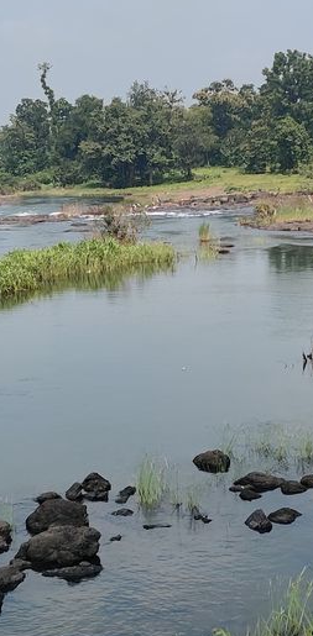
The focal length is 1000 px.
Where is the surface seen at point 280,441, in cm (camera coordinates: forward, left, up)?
(1719, -214, -215)

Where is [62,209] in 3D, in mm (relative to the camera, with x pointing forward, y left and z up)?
(77687, 7189, 8229)

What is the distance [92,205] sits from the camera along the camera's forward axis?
79.7m

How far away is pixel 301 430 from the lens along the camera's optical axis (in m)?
17.9

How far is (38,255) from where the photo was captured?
41.1 m

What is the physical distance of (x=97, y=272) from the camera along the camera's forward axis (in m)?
42.0

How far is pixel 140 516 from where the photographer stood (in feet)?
46.5

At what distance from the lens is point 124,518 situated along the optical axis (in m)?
14.1

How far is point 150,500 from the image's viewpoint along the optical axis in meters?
14.5

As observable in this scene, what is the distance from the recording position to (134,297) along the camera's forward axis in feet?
119

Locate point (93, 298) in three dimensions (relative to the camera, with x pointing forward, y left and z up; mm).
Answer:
(36496, 2284, 682)

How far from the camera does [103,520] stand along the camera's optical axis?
14067 mm
